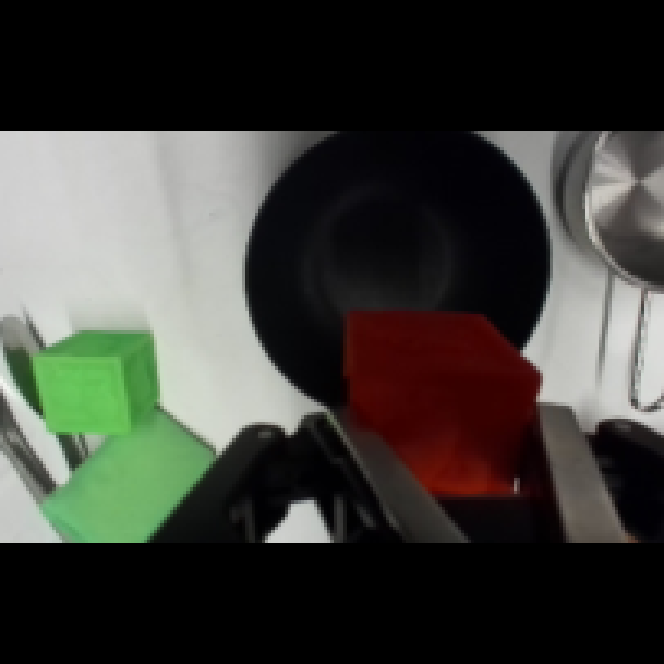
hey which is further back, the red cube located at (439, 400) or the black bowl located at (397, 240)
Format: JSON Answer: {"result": "black bowl"}
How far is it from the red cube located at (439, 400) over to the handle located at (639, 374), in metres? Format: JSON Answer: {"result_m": 0.283}
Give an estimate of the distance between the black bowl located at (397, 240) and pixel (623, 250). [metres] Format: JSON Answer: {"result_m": 0.161}
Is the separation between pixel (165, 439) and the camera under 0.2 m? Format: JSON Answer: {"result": false}
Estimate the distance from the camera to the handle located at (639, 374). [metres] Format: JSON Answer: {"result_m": 0.303}
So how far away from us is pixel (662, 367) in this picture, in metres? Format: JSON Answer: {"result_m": 0.314}
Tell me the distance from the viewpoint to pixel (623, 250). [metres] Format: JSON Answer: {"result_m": 0.282}
